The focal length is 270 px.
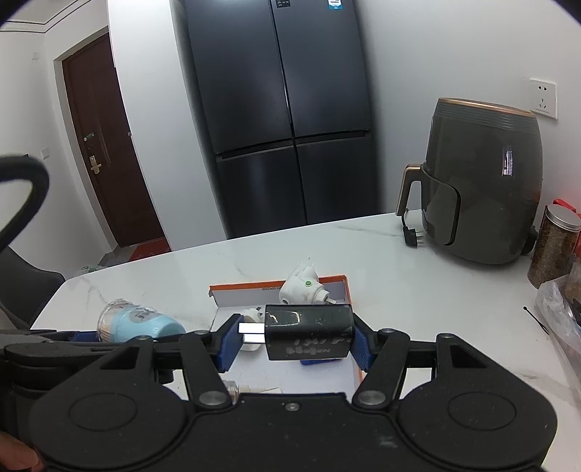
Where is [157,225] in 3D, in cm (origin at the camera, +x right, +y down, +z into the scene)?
(-126.7, -27.3, 232.2)

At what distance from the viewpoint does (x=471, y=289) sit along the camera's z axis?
0.400 m

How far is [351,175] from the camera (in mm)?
1385

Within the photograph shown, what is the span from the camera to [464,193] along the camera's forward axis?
38.2 cm

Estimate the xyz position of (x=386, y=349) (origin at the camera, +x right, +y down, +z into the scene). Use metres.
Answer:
(0.031, 0.031, 0.083)

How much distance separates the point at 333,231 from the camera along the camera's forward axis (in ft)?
2.077

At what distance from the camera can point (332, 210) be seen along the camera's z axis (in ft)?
4.873

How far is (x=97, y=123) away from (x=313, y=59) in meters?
1.962

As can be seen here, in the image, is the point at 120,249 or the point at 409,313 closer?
the point at 409,313

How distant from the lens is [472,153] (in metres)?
0.351

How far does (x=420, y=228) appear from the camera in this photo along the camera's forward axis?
562 millimetres

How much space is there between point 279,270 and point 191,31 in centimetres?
124.2

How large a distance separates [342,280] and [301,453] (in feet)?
1.265

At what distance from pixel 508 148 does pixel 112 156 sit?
2.630 m

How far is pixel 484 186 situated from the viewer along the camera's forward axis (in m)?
0.356

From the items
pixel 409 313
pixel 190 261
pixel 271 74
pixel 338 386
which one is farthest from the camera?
pixel 271 74

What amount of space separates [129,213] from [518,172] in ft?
8.893

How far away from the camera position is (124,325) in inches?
6.49

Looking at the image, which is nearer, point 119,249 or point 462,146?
point 462,146

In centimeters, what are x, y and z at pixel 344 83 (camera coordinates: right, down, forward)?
(25.3, -84.4, 113.0)

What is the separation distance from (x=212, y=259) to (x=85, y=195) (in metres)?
2.225

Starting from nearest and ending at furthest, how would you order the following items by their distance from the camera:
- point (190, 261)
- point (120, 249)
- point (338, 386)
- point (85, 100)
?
point (338, 386) < point (190, 261) < point (85, 100) < point (120, 249)

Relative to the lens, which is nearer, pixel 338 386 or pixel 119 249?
pixel 338 386
